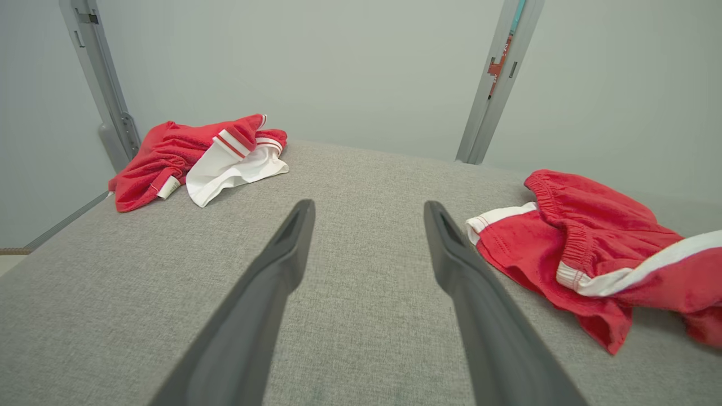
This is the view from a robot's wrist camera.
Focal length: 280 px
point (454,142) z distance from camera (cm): 72.8
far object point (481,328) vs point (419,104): point (419,104)
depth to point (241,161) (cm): 33.2
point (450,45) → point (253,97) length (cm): 50.3
